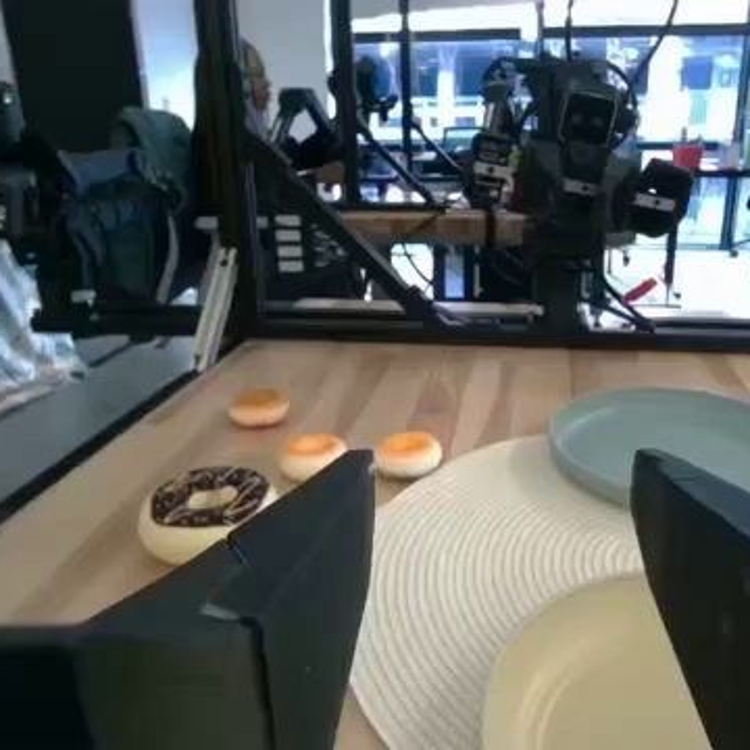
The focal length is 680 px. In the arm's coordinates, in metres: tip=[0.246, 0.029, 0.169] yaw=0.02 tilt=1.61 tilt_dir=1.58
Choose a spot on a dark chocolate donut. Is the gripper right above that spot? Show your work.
Dark chocolate donut: pixel (203, 480)
Spot straight below the gripper: below the picture
Gap right in the picture ≈ -0.174 m
Gap up in the picture ≈ 0.289 m
Picture right, in the arm's axes = (cos(yaw), sin(yaw)) = (cos(0.02), sin(0.02)) = (1.000, 0.020)
Picture up, in the arm's axes = (-sin(yaw), cos(yaw)) = (-0.020, 1.000)
Move = gap right × picture right + gap up × picture up = -0.174 × (1.000, 0.020) + 0.289 × (-0.020, 1.000) = (-0.180, 0.286) m
Goal = tip + move = (0.246, 0.029) + (-0.180, 0.286) = (0.066, 0.315) m
Length of the move = √((-0.180)² + 0.286²) = 0.338 m
Lined up (within 0.02 m)? 0.338 ≥ 0.02, so no
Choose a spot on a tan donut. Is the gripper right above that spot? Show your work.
Tan donut: pixel (315, 448)
Spot straight below the gripper: below the picture
Gap right in the picture ≈ -0.116 m
Gap up in the picture ≈ 0.355 m
Picture right, in the arm's axes = (cos(yaw), sin(yaw)) = (cos(0.02), sin(0.02)) = (1.000, 0.020)
Picture up, in the arm's axes = (-sin(yaw), cos(yaw)) = (-0.020, 1.000)
Move = gap right × picture right + gap up × picture up = -0.116 × (1.000, 0.020) + 0.355 × (-0.020, 1.000) = (-0.123, 0.353) m
Goal = tip + move = (0.246, 0.029) + (-0.123, 0.353) = (0.123, 0.382) m
Length of the move = √((-0.123)² + 0.353²) = 0.374 m
Lined up (within 0.02 m)? 0.374 ≥ 0.02, so no
